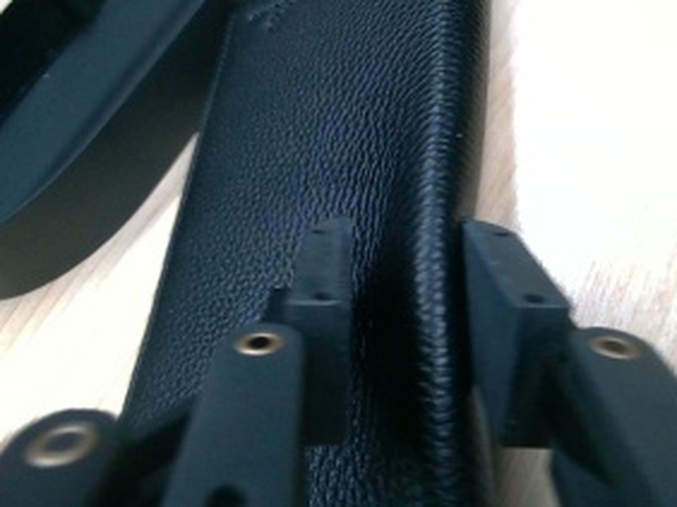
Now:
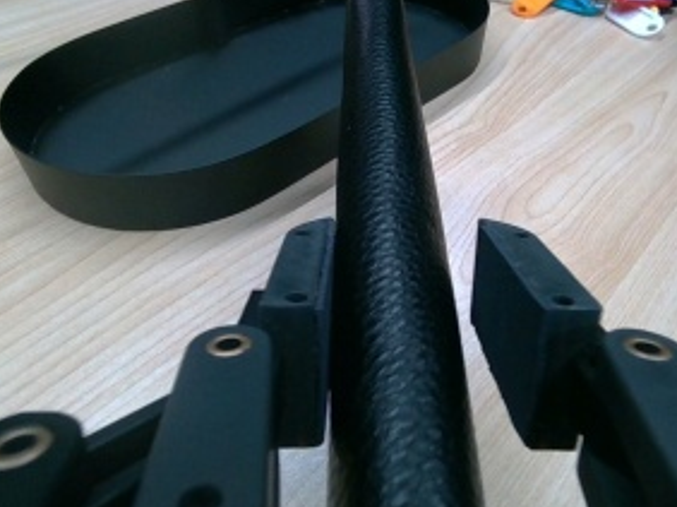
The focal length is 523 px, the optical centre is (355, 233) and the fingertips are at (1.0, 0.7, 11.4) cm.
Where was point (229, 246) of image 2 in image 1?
[123, 268]
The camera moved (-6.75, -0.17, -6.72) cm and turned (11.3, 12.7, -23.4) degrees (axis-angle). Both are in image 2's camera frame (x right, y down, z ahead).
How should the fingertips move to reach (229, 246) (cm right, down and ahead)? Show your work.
In image 1: (123, 268)
Lens distortion: small
Without the rotation = (123, 268) rotated by (-11.3, -12.7, 23.4) degrees = (-52, 246)
Disparity in x = -52 - 229 = -281 px
Pixels from centre = -52 - 355 = -407 px
Depth = (focal length * move right - pixels from centre * move ahead) / disparity = (523 * (-6.75) - (-407) * (-6.72)) / (-281) = (-3530.25 - 2735.04) / (-281) = -6265.29 / (-281) = 22.3 cm
Right of the camera = (x - centre x) * depth / focal length = (229 - 355) * 22.3 / 523 = -5.4 cm
Down from the camera = (y - centre y) * depth / focal length = (246 - 233) * 22.3 / 523 = 0.6 cm
From the fingertips = (right, down, depth) - fingertips = (-5.4, 0.6, 22.3) - (1.0, 0.7, 11.4) = (-6.4, -0.1, 10.9) cm
Would the fingertips close on that exact spot? no
